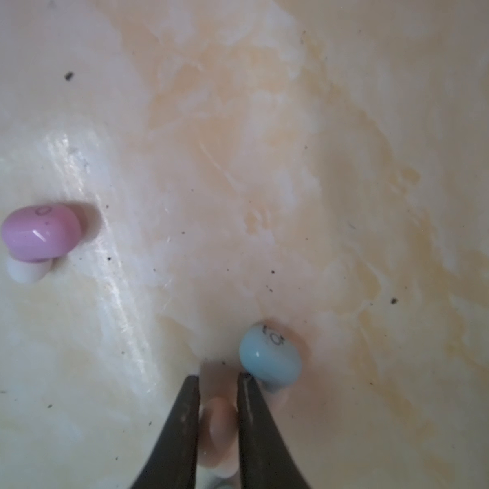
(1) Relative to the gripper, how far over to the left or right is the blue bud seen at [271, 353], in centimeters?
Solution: 1.8 cm to the right
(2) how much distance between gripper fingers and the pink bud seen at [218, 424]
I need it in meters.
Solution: 0.009 m
